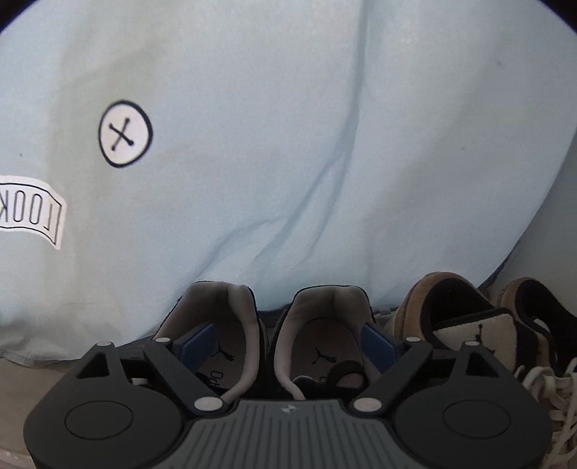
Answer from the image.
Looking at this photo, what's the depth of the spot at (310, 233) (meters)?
0.147 meters
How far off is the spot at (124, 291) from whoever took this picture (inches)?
5.9 inches
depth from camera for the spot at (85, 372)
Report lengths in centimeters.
6.0 centimeters
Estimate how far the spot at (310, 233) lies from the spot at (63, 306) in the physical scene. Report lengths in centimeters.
19.4 centimeters
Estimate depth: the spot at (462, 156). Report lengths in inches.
4.7 inches
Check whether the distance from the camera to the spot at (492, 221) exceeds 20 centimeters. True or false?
False
